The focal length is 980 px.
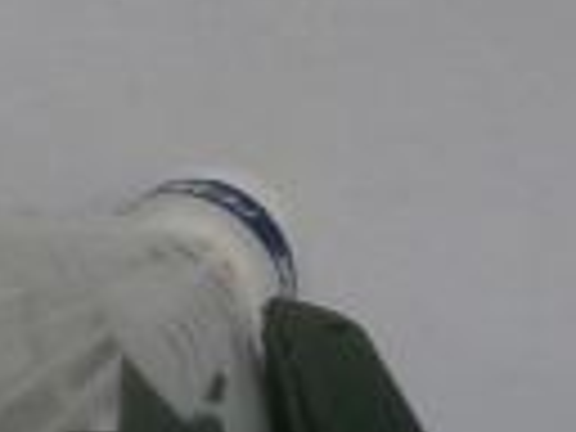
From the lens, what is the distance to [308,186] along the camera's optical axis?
17.7cm

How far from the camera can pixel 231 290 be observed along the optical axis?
11.9cm

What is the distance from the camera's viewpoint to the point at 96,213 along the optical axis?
0.503ft

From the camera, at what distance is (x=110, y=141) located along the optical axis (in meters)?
0.166

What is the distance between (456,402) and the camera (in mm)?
158

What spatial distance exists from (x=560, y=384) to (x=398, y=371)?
31 mm

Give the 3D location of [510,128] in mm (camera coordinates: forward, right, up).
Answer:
(211, 44, 17)

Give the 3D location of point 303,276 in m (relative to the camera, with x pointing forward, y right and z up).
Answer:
(0.162, 0.002, -0.010)

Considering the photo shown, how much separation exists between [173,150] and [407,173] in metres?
0.046

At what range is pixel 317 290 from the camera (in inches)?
6.35

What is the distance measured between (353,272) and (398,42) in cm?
6.8

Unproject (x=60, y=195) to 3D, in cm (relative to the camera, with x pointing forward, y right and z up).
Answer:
(15.3, -3.6, 0.3)

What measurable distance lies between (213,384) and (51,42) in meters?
0.098

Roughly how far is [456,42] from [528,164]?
0.035 metres

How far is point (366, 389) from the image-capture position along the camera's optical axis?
0.289ft

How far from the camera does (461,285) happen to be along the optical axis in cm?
17.5

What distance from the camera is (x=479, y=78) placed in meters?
0.218

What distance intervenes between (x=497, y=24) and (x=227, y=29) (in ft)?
0.228
